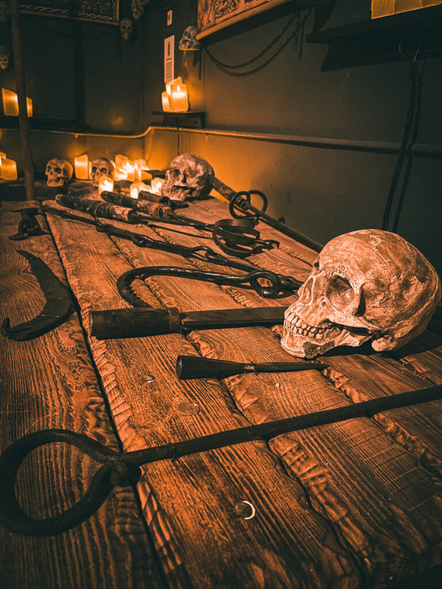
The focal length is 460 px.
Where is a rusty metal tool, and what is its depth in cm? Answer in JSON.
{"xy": [177, 321], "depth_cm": 68.0}
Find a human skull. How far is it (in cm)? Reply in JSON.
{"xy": [187, 178], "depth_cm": 137.7}
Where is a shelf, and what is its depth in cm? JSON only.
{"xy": [182, 119], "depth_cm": 192.7}
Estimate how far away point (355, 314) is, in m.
0.624
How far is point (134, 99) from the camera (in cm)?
249.8
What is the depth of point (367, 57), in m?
0.990
